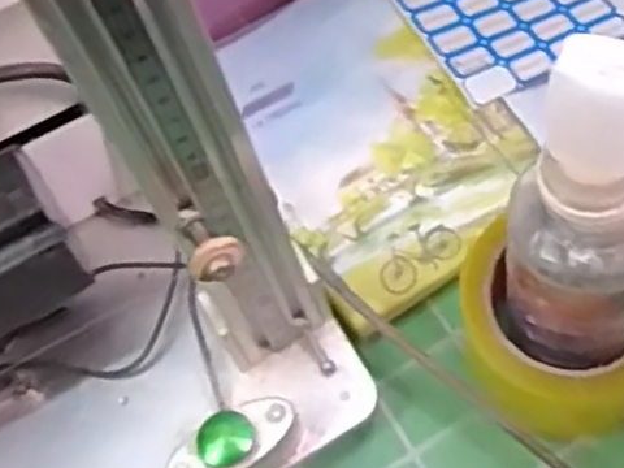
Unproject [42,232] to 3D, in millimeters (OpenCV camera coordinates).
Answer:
(-105, -1, 391)

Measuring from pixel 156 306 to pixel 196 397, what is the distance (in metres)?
0.052

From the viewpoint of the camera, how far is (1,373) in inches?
18.58

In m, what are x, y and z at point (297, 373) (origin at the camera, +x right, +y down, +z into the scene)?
(-0.005, 0.065, 0.441)

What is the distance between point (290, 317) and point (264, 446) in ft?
0.208

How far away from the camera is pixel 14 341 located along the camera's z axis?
47.8cm

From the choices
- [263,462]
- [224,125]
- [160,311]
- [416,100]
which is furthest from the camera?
[416,100]

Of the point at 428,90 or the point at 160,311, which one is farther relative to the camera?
the point at 428,90

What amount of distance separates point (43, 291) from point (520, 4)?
0.317m

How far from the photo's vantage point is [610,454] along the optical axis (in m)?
0.415

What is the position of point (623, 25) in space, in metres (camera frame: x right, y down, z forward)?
(0.186, -0.125, 0.526)

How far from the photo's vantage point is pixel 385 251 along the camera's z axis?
0.474 meters

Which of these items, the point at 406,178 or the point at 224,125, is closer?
the point at 224,125

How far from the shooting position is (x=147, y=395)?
0.452 metres

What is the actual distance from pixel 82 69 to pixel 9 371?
0.811 feet

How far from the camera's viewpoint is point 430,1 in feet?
1.785

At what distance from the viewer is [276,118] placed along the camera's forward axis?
0.532 m

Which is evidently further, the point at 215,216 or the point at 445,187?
the point at 445,187

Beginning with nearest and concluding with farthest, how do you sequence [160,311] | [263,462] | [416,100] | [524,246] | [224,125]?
[224,125], [524,246], [263,462], [160,311], [416,100]

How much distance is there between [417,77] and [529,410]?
0.655ft

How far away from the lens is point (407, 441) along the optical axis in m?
0.436

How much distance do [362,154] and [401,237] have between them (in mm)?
59

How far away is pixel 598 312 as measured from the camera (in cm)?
38.6
